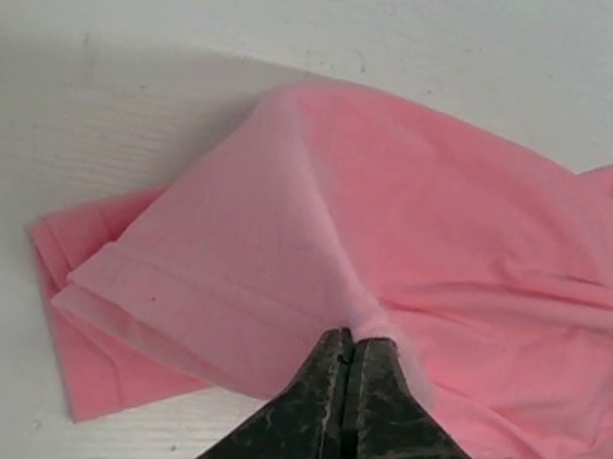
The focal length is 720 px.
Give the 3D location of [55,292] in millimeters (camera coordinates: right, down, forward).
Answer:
(-114, 30, 344)

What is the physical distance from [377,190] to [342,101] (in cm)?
5.0

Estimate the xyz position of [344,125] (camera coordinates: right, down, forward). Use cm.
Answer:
(2.0, -5.3, 37.5)

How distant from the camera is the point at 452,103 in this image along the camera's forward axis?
1.388 feet

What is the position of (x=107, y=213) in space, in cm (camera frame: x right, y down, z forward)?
(-9.3, -0.7, 35.4)

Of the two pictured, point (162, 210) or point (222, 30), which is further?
point (222, 30)

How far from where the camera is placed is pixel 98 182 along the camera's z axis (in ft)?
1.164

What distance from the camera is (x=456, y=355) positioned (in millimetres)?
399

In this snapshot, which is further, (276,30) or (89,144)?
(276,30)

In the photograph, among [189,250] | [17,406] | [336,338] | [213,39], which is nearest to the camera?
[336,338]

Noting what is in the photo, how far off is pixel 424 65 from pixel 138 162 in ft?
0.561

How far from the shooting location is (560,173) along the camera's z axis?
420 mm

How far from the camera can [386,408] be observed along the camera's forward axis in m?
0.100

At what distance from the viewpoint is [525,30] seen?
44.2 centimetres

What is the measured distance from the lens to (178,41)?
0.369 metres

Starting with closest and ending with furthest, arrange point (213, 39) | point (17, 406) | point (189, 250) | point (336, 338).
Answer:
point (336, 338) → point (189, 250) → point (17, 406) → point (213, 39)

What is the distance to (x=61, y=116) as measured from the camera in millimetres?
350

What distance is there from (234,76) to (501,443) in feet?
0.834

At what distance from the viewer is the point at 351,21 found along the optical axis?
15.80 inches

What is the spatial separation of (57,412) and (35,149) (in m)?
0.122

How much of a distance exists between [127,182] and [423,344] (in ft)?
0.577

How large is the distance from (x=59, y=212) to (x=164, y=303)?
0.257ft
